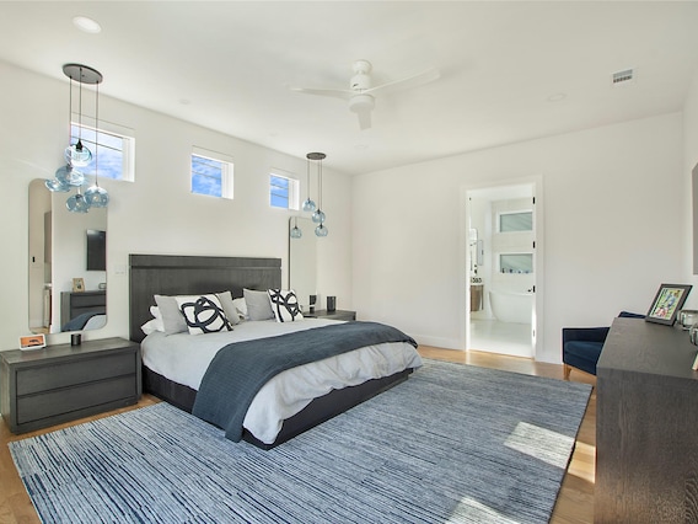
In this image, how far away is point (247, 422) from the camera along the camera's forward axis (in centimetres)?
254

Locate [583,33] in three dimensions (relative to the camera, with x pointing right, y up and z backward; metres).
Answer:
(1.73, 1.69, -2.85)

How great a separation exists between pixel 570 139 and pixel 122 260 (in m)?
5.62

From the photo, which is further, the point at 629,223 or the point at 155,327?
the point at 629,223

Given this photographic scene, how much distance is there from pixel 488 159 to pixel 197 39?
429 centimetres

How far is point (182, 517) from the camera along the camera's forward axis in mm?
1867

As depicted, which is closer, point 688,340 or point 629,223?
point 688,340

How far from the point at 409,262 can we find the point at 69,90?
5.02m

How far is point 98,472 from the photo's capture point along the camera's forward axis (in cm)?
224

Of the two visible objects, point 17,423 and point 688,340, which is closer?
point 688,340

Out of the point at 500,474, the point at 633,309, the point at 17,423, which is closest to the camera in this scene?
the point at 500,474

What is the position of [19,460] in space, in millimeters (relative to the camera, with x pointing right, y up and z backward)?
(-2169, -1304, -2372)

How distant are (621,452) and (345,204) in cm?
595

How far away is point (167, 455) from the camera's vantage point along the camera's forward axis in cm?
247

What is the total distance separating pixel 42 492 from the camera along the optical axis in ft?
6.68

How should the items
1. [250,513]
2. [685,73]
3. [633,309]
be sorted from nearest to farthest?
[250,513], [685,73], [633,309]

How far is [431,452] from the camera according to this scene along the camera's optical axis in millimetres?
2586

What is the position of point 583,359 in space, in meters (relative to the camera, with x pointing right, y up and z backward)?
(2.40, -1.01, -3.96)

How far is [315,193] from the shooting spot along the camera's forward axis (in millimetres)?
6317

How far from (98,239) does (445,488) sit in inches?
147

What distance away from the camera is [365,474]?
2301mm

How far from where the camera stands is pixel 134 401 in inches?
134

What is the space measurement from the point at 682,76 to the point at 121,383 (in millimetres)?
5815
